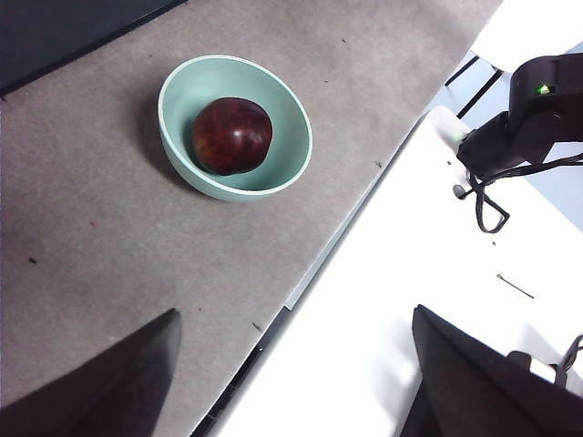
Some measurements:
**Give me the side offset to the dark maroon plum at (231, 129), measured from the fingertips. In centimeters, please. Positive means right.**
-5.1

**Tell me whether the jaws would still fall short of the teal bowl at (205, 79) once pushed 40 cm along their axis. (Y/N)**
N

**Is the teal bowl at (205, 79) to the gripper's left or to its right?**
left

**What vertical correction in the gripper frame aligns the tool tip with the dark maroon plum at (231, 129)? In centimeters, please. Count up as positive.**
2.6

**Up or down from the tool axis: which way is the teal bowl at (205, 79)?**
up

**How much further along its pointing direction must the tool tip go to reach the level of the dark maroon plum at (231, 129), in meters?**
0.207

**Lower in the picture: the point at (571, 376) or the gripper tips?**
the point at (571, 376)

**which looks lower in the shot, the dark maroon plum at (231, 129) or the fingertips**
the fingertips

